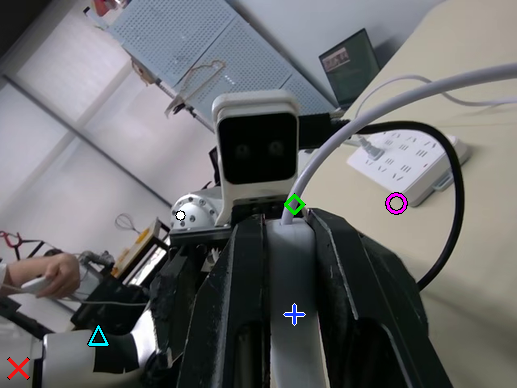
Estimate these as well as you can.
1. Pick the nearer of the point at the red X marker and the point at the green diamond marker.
The point at the green diamond marker is in front.
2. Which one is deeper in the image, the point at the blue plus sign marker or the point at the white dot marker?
The farther one is the point at the white dot marker.
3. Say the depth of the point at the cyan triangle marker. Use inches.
It's 13.4 inches away.
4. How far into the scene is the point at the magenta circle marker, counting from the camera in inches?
Maybe 14.6 inches.
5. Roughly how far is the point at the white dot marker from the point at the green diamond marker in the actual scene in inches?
Somewhere around 8.4 inches.
